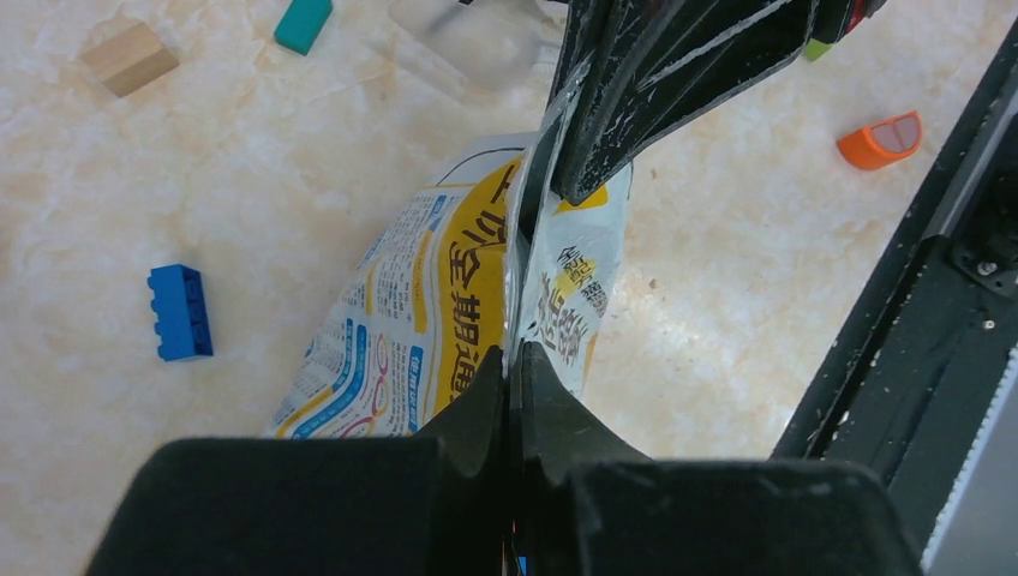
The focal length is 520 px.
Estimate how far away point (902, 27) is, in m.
0.52
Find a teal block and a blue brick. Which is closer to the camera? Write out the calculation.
Teal block: at (301, 33), depth ≈ 40.7 cm
Blue brick: at (174, 281), depth ≈ 34.7 cm
Depths: 34.7 < 40.7
Answer: blue brick
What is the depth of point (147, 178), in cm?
38.4
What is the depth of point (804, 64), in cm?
49.7
